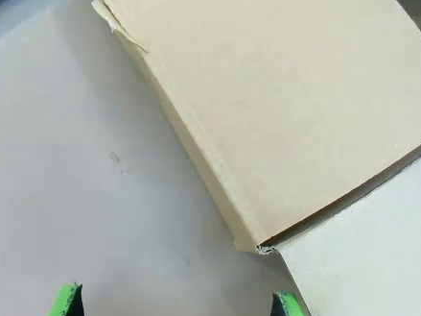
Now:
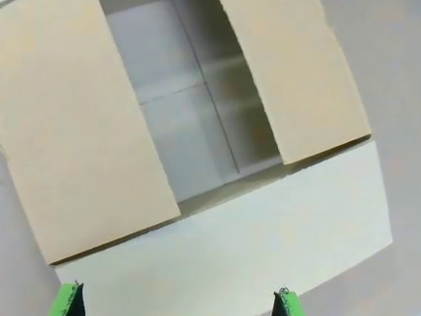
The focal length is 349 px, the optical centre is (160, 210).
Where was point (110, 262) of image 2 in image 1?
[383, 215]
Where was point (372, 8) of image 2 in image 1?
out of view
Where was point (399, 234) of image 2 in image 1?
out of view
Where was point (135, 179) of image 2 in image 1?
[388, 55]
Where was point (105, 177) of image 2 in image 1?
[340, 54]
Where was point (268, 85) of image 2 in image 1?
out of view
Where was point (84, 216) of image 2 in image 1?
[324, 126]
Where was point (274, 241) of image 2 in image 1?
out of view
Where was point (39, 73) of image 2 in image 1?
out of view
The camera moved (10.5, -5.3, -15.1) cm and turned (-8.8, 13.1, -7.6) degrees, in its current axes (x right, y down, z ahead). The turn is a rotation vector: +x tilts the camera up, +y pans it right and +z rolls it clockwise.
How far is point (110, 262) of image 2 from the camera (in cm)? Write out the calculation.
In image 1: (383, 215)
Lens distortion: too large to triangulate
Depth by eye ≈ 29.3 cm
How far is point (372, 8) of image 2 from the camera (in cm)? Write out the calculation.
In image 1: out of view, so can't triangulate
Depth by eye ≈ 41.2 cm
